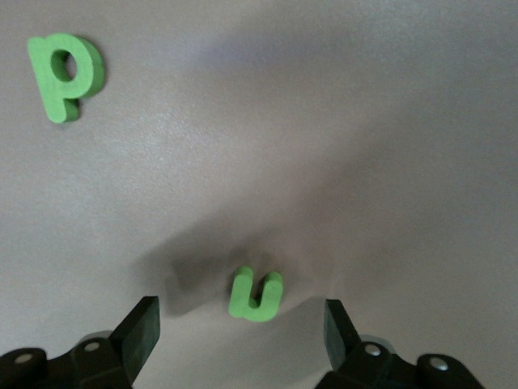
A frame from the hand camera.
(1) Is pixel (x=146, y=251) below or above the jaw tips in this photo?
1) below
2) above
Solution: 2) above
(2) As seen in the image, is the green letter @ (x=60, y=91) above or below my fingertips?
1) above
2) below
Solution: 1) above
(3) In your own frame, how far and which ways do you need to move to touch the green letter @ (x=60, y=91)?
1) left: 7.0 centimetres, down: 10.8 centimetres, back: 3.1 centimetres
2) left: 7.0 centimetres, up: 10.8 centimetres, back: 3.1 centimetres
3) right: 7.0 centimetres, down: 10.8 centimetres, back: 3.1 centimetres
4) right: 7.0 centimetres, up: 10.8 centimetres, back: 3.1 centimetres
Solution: 2) left: 7.0 centimetres, up: 10.8 centimetres, back: 3.1 centimetres
